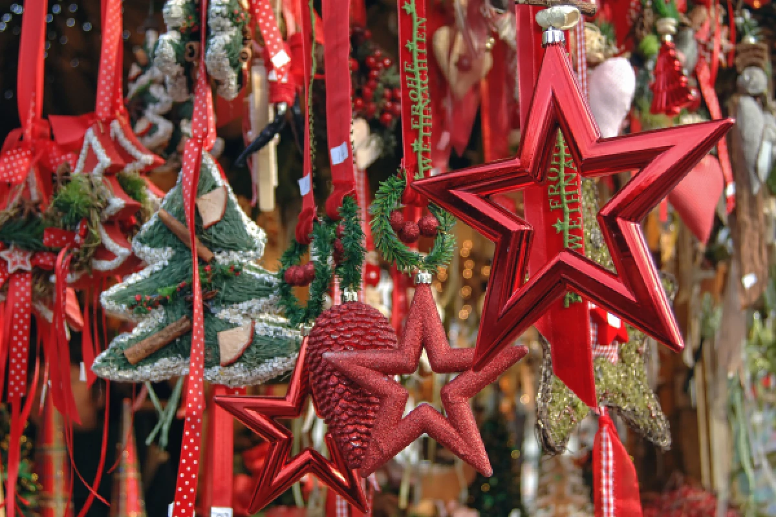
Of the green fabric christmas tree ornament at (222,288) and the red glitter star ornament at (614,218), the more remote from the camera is the green fabric christmas tree ornament.
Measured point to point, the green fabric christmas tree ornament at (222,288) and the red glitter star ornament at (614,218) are 0.332m apart.
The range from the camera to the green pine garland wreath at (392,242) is 0.831m.
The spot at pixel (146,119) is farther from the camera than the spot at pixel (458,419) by 0.363m.
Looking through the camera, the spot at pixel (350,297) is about 0.866m away.
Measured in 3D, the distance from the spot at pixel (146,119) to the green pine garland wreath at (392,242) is 0.421m.
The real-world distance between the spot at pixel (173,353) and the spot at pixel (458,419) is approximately 0.255m.
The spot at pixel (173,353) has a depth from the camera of 0.959m.
